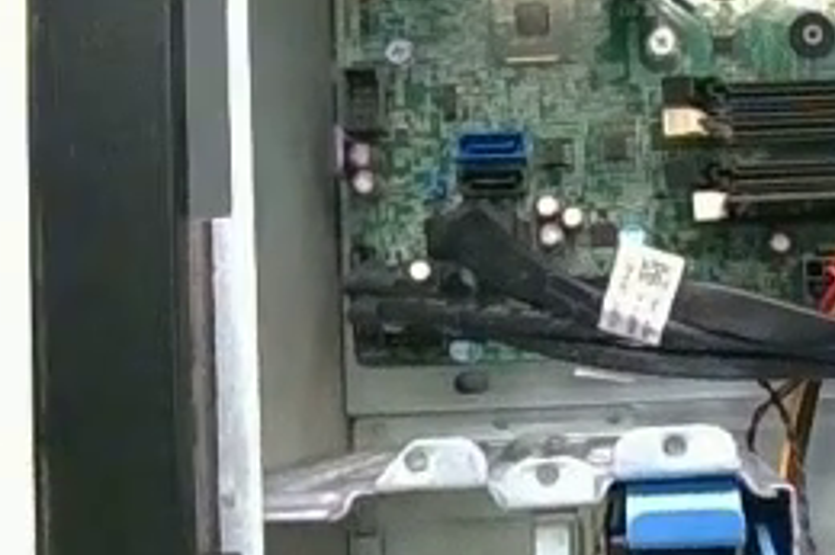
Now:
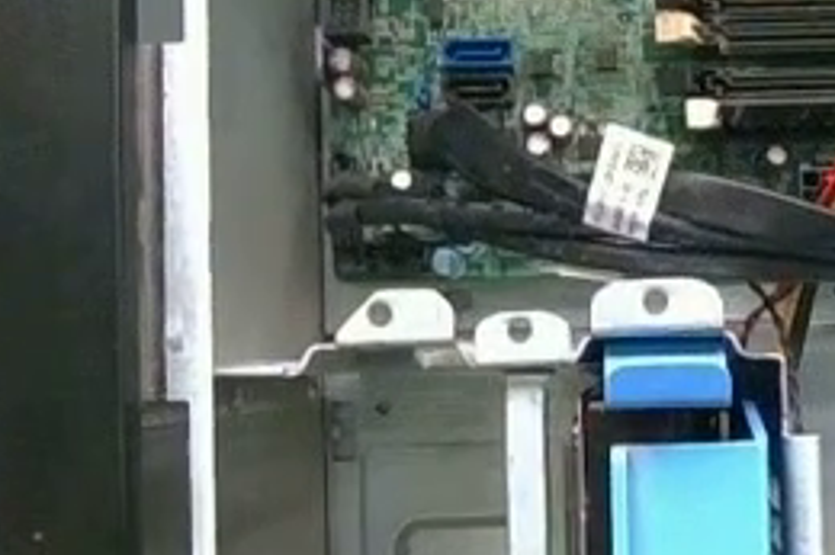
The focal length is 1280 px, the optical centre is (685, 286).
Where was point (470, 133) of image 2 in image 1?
[488, 239]
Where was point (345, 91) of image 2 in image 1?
[364, 185]
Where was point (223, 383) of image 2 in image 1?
[271, 527]
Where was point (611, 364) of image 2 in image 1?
[633, 504]
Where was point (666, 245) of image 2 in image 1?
[678, 348]
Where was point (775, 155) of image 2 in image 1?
[779, 242]
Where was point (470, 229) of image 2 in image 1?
[488, 330]
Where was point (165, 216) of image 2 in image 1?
[217, 380]
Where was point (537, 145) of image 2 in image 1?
[551, 236]
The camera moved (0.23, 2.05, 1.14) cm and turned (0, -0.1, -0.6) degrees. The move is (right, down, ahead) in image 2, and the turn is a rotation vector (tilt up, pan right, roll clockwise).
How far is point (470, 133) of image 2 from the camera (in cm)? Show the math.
Same point in image 1: (488, 239)
Lens distortion: small
Corrected for the turn = (488, 239) rotated by (0, 0.1, 0.6) degrees = (491, 237)
Shift in y = 237 - 133 = 104 px
Pixels from centre = 237 - 286 = -49 px
Depth = (focal length * move down - pixels from centre * move ahead) / shift = (1280 * 2.05 - (-49) * 1.14) / 104 = (2624 - (-55.86)) / 104 = 2679.86 / 104 = 25.8 cm
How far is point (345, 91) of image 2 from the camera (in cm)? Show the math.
Same point in image 1: (364, 185)
Lens distortion: small
Corrected for the turn = (364, 185) rotated by (0, 0.1, 0.6) degrees = (367, 182)
Shift in y = 182 - 91 = 91 px
Pixels from centre = 182 - 286 = -104 px
Depth = (focal length * move down - pixels from centre * move ahead) / shift = (1280 * 2.05 - (-104) * 1.14) / 91 = (2624 - (-118.56)) / 91 = 2742.56 / 91 = 30.1 cm
